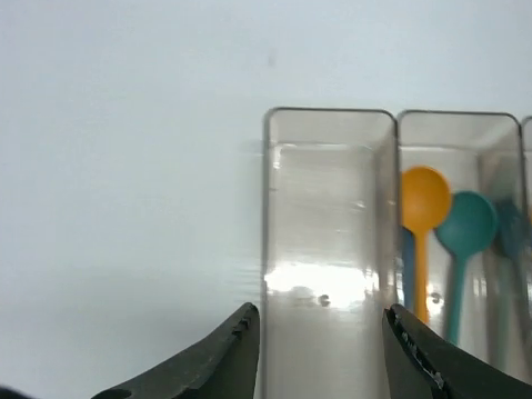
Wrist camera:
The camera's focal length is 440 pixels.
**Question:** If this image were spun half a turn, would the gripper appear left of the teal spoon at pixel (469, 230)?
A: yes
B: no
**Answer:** B

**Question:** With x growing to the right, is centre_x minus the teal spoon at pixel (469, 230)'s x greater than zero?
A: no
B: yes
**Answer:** A

